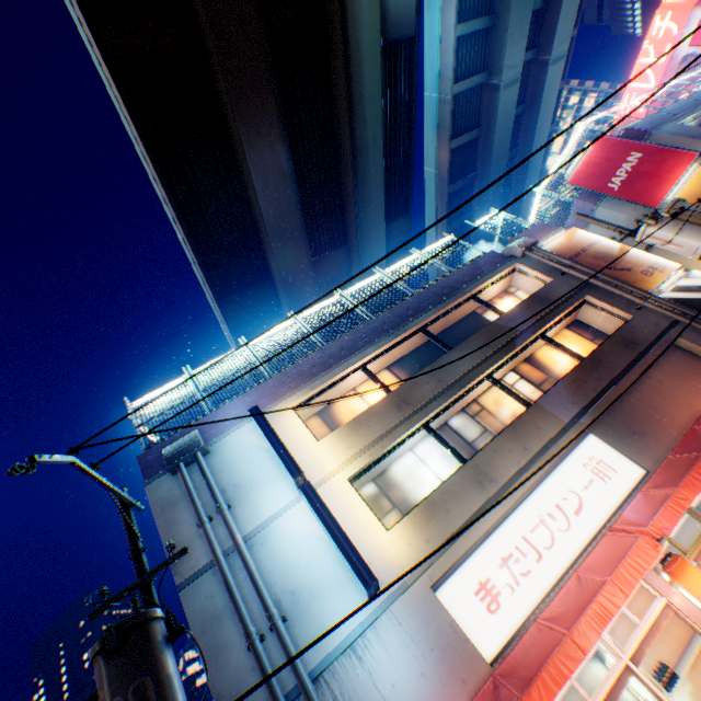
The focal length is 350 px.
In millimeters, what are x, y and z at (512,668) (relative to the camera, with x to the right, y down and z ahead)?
(2852, 5617, 6188)

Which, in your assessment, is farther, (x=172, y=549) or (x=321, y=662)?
(x=321, y=662)

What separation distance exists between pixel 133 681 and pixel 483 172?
3454 cm

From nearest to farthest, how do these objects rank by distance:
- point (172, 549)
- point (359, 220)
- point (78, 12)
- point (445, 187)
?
point (172, 549) < point (78, 12) < point (359, 220) < point (445, 187)

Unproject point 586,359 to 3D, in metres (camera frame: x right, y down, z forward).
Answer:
(7.48, 0.30, 11.11)

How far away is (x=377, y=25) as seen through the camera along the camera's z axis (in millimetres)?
18578

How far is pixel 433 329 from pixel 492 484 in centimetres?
655

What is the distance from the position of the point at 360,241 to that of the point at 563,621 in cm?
2407

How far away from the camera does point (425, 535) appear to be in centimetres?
808

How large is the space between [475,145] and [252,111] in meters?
19.5

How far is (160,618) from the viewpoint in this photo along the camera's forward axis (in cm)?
467

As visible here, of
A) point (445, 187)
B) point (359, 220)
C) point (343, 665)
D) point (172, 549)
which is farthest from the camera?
point (445, 187)

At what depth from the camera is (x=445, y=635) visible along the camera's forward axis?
6832 mm

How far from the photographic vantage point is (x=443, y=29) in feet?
72.7

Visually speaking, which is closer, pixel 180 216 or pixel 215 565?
pixel 215 565

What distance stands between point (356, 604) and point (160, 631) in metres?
4.14

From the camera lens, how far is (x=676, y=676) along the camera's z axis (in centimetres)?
716

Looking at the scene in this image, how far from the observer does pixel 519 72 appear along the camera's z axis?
24.9 m

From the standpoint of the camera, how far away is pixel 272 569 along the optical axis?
7879 mm

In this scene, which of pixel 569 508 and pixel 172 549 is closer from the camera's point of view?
pixel 172 549

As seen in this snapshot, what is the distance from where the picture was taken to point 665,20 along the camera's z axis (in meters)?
46.4

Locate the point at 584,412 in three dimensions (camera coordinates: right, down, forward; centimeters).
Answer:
(658, 174, 986)

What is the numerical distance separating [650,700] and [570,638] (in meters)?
3.65
